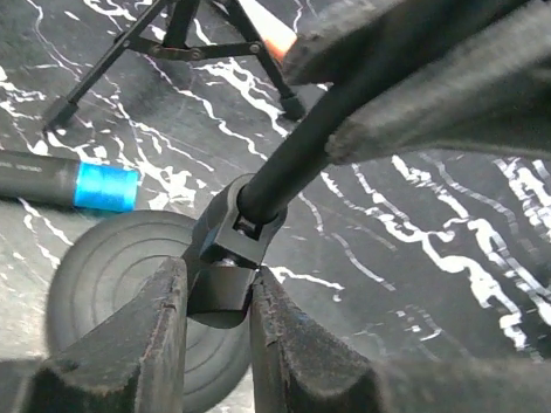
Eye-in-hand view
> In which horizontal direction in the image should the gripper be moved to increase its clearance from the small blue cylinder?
Right
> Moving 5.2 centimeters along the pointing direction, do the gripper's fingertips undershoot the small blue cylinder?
Yep
